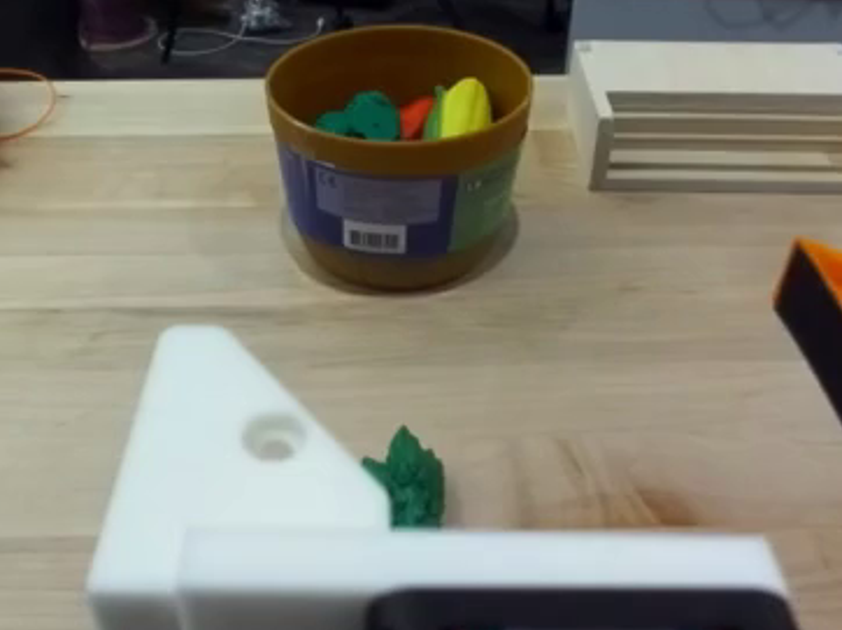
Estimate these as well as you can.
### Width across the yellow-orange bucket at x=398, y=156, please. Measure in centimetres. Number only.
12.0

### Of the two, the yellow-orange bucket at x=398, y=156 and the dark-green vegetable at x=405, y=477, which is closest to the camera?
dark-green vegetable

